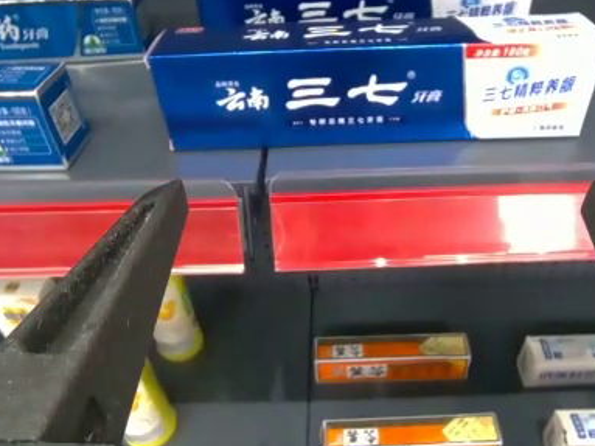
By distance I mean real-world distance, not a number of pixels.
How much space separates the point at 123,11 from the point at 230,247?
0.21 meters

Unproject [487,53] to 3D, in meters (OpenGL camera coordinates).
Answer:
(0.095, 0.085, -0.248)

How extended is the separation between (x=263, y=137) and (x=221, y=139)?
0.075 ft

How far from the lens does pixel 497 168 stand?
0.855ft

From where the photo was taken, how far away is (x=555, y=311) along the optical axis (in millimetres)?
703

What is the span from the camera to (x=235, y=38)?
0.27 metres

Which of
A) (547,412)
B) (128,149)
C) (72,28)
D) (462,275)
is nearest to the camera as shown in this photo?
(128,149)

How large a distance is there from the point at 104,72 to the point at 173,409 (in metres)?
0.42

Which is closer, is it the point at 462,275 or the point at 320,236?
the point at 320,236

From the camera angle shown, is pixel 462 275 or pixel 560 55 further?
pixel 462 275

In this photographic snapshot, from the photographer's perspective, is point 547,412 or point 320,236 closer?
point 320,236

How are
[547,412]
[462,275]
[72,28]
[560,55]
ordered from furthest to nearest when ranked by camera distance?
[462,275], [547,412], [72,28], [560,55]

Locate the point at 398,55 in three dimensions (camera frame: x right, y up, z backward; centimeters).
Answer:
(5.0, 8.3, -25.0)

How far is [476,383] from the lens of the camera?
2.101 ft

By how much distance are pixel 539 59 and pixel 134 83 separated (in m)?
0.26

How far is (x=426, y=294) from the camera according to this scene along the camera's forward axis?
2.412 feet

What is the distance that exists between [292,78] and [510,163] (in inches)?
4.82

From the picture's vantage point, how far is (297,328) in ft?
2.33

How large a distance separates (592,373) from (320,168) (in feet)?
1.80

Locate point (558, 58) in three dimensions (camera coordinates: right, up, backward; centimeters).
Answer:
(13.2, 8.4, -24.7)

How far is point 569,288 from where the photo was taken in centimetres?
72.7

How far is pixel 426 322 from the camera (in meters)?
0.70

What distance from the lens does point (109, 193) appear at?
267mm
